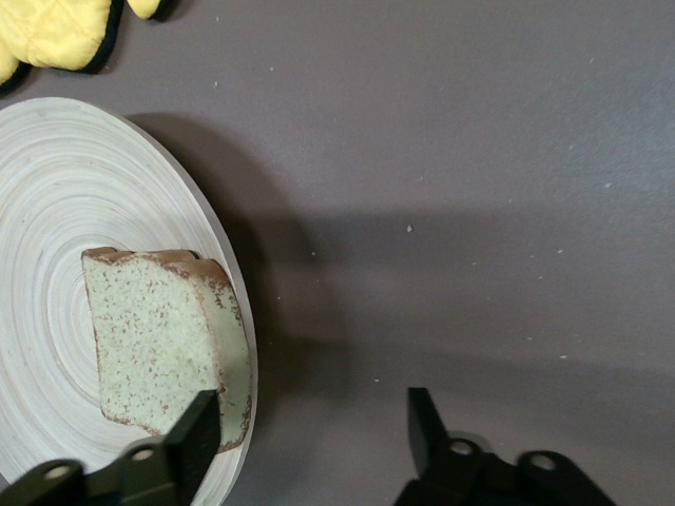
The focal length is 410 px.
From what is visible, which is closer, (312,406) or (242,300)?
(242,300)

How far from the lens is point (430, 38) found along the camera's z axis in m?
0.197

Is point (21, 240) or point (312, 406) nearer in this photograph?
point (312, 406)

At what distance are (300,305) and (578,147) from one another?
0.165 metres

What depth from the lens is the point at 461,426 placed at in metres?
0.215

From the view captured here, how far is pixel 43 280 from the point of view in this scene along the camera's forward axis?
311mm

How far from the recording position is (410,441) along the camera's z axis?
14.4cm

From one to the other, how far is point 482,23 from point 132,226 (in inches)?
9.15

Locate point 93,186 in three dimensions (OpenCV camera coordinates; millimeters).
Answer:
(-162, -45, 266)

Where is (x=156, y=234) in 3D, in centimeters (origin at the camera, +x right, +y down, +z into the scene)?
(-11.4, -1.3, 25.3)

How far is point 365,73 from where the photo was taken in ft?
0.696

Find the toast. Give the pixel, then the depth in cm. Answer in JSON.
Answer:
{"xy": [158, 337], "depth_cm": 22.3}

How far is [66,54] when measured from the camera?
0.877 feet

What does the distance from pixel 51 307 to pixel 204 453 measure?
0.832 feet

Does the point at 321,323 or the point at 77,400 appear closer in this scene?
the point at 321,323

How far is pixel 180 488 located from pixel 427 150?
17.3 cm

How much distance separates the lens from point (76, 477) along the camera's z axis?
0.101 metres

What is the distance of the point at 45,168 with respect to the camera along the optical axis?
0.896ft
